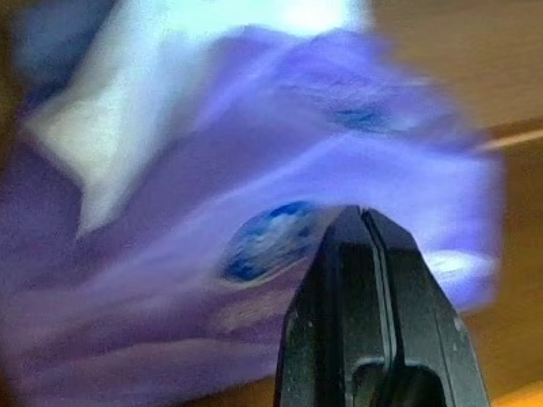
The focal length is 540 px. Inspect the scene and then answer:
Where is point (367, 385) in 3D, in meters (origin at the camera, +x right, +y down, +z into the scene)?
(0.013, 0.024, 0.070)

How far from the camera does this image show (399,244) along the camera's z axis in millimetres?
99

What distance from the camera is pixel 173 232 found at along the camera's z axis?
106 mm

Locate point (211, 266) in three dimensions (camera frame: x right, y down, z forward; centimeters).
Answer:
(-1.2, 1.2, 10.7)

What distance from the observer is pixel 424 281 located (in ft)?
0.284

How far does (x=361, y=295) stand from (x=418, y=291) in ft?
0.034

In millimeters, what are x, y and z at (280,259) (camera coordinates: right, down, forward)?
(2, 11, 106)

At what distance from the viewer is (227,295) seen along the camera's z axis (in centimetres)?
10.8

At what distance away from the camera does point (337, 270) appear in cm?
8.8

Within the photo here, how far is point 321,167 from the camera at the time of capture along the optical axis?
10.1cm

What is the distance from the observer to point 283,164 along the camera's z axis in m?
0.101

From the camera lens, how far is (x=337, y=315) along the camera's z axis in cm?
7.6

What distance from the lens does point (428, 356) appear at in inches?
2.85
